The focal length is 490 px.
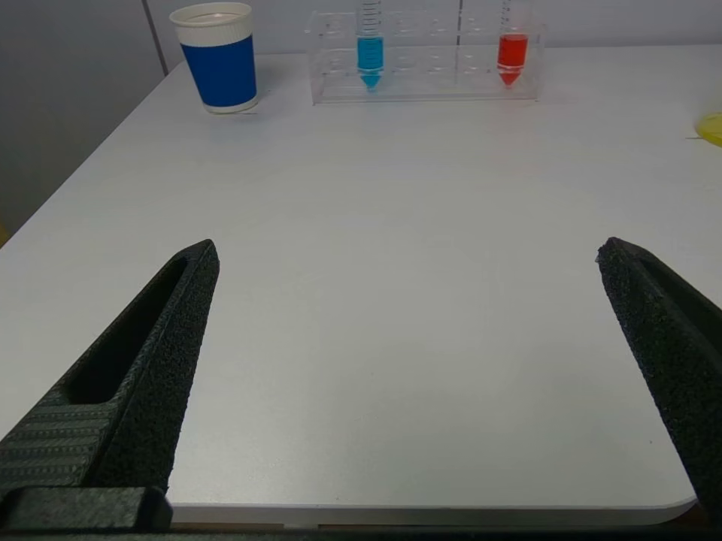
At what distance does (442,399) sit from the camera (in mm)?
247

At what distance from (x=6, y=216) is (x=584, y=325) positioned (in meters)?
1.07

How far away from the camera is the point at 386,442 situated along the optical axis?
23.2 cm

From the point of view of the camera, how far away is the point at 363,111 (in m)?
0.51

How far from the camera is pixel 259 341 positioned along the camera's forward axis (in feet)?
0.93

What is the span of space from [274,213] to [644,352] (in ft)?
1.02

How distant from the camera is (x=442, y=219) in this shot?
14.19 inches

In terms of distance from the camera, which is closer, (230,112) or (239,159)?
(239,159)

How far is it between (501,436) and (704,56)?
24.27 inches

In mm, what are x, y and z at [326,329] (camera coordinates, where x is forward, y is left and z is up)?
(287, 20, -35)

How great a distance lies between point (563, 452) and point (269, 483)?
0.445ft

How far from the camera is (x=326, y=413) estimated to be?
0.24 m

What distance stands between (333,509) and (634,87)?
1.777 feet

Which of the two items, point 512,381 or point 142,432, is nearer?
point 142,432

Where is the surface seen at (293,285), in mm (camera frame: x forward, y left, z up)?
(316, 43, -9)

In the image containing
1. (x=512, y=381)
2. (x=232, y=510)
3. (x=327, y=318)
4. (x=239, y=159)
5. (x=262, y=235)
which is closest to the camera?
(x=232, y=510)

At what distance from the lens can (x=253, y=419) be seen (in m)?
0.24

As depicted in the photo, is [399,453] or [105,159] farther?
[105,159]

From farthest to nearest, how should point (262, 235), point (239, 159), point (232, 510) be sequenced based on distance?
1. point (239, 159)
2. point (262, 235)
3. point (232, 510)

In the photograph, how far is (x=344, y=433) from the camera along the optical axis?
0.776 feet

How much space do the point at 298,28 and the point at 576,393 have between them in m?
0.59

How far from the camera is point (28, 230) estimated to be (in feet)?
1.25

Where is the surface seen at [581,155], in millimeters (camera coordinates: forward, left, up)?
(420, -195, 102)
